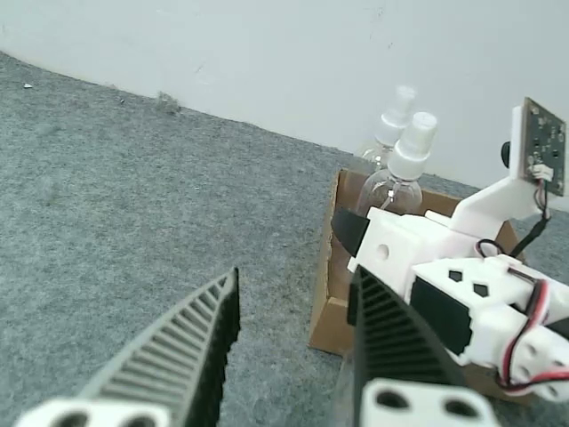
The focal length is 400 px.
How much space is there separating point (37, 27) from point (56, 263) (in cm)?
32.9

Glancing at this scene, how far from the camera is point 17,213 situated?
12.15 inches

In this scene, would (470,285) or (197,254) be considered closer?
(470,285)

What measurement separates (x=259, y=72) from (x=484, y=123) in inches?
10.08

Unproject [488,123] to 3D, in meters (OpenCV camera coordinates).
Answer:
(0.226, -0.101, 0.443)

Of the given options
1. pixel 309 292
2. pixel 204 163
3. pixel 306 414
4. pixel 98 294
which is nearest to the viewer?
pixel 306 414

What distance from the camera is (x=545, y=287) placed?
0.169m

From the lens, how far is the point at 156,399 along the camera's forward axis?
74 mm

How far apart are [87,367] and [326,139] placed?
351mm

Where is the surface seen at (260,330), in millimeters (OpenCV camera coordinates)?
(-15, 79, 274)

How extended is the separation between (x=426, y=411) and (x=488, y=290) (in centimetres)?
11.9

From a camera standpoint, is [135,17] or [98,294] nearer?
[98,294]

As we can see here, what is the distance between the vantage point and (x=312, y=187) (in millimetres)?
415

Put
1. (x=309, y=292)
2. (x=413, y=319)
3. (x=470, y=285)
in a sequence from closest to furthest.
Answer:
(x=413, y=319), (x=470, y=285), (x=309, y=292)

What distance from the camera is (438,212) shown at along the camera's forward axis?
35.8 cm

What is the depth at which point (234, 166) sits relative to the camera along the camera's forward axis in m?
0.411

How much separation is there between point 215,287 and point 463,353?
11.3cm

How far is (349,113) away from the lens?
1.512 ft

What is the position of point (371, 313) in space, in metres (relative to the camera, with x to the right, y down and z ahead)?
(0.024, 0.026, 0.107)

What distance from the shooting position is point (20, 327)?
24.1cm

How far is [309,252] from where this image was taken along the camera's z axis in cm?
34.1

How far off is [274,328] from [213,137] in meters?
0.248

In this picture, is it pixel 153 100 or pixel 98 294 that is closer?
pixel 98 294
